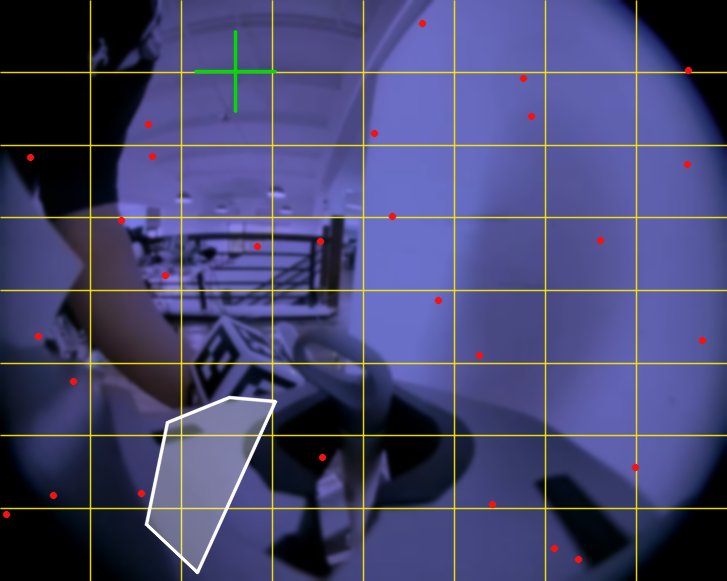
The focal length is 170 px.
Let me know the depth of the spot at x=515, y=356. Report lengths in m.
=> About 0.195 metres.
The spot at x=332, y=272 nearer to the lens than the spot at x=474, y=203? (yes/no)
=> No.
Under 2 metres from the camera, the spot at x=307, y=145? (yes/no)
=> No.
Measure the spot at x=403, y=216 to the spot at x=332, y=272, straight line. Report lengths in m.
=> About 1.675 metres.
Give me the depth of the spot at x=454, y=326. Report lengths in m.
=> About 0.311 metres.
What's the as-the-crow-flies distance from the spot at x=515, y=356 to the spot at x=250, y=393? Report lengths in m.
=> About 0.322 metres.
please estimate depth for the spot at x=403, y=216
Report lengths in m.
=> About 0.485 metres.
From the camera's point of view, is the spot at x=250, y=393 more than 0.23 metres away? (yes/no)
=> No.
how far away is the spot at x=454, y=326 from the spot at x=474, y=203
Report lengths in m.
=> About 0.235 metres.
